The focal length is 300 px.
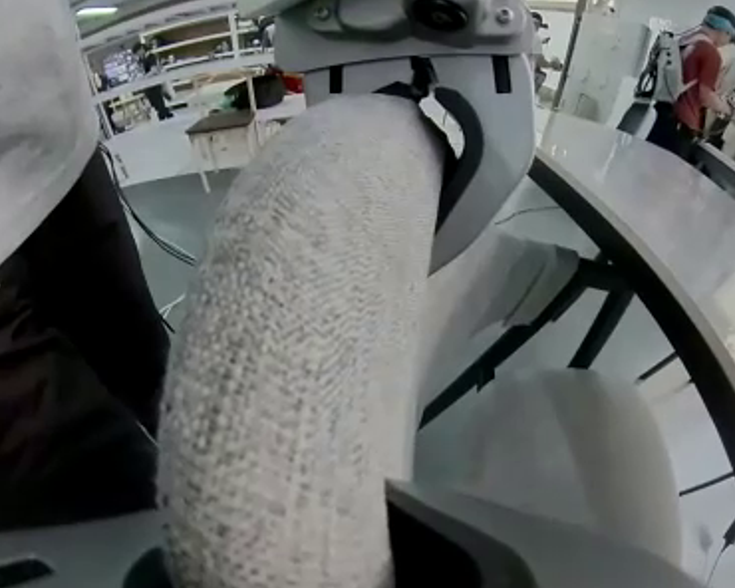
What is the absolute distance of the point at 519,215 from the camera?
5.885ft

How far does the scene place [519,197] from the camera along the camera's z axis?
6.410ft

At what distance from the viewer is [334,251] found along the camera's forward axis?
0.420 ft

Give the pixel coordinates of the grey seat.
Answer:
[571,461]

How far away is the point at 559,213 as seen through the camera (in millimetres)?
1862

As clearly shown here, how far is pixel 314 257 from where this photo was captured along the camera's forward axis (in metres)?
0.125

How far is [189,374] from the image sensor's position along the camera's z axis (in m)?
0.109
